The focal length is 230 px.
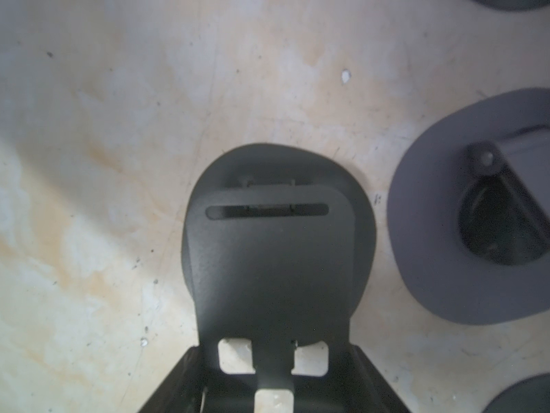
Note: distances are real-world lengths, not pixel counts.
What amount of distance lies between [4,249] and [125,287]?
0.064 m

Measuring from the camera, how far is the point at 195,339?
108 mm

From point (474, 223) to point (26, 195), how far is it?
19.3 cm

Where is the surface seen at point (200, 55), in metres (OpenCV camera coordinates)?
(-0.029, -0.055, 0.094)

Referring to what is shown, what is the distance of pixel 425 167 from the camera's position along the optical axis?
0.090 meters

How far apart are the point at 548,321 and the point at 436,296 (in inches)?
1.77

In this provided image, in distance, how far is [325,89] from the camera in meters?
0.091

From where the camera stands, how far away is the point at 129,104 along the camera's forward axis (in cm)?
9.9

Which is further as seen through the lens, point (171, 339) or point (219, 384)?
point (171, 339)

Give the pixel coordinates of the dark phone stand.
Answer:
(272, 257)

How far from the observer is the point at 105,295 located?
0.362ft

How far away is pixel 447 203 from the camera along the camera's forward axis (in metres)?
0.090

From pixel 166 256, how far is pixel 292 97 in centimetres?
8.4

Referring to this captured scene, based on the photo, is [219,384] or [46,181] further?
[46,181]

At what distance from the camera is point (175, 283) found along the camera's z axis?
0.348ft

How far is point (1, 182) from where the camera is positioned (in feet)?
0.357

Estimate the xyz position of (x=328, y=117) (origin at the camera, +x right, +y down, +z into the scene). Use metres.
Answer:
(0.021, -0.032, 0.092)
